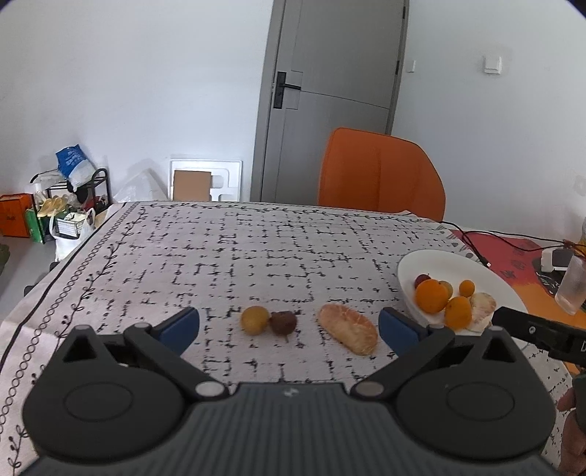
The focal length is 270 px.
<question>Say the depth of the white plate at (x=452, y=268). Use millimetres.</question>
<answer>352</answer>
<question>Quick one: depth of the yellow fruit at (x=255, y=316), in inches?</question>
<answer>9.5</answer>
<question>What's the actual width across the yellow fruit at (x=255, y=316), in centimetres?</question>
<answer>2.6</answer>
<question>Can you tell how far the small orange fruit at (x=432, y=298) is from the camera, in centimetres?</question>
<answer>27.9</answer>
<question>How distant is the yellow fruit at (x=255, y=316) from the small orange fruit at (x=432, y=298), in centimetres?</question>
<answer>19.8</answer>
